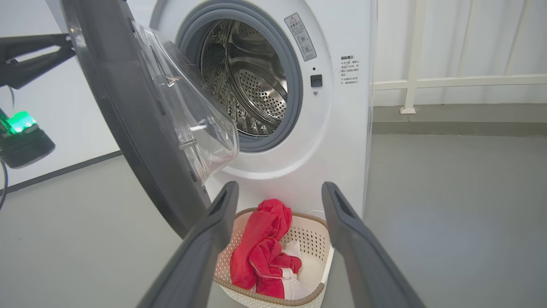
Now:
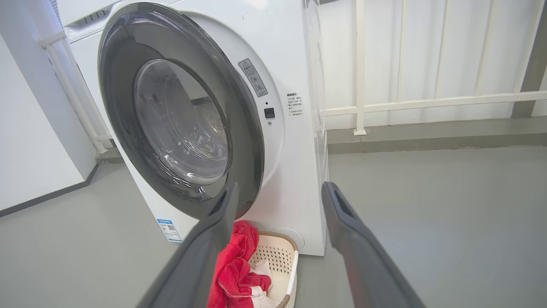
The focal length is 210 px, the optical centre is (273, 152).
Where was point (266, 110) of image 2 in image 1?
[312, 77]
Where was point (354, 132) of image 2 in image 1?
[402, 110]
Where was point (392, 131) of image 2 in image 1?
[446, 111]
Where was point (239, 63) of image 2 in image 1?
[285, 19]
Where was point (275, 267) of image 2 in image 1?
[306, 249]
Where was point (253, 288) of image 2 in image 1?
[284, 270]
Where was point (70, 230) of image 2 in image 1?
[111, 192]
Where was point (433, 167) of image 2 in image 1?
[492, 156]
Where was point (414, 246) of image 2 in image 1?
[465, 244]
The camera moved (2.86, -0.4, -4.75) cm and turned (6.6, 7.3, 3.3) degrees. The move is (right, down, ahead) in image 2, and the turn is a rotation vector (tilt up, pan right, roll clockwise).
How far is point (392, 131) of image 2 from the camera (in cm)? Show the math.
In image 1: (446, 111)
Lens distortion: small
Corrected for the turn = (446, 111) rotated by (-6.6, -7.3, -3.3) degrees = (401, 130)
Parallax in x = 401 - 392 = 9 px, too small to triangulate
Depth ≈ 111.5 cm
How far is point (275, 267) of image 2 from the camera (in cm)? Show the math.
In image 1: (306, 249)
Lens distortion: small
Corrected for the turn = (306, 249) rotated by (-6.6, -7.3, -3.3) degrees = (287, 277)
Parallax in x = 287 - 275 = 12 px
Pixels from centre = 287 - 273 = 14 px
Depth = (focal length * move right - pixels from centre * move ahead) / parallax = (210 * 2.86 - 14 * (-4.75)) / 12 = (600.6 - (-66.5)) / 12 = 667.1 / 12 = 55.6 cm
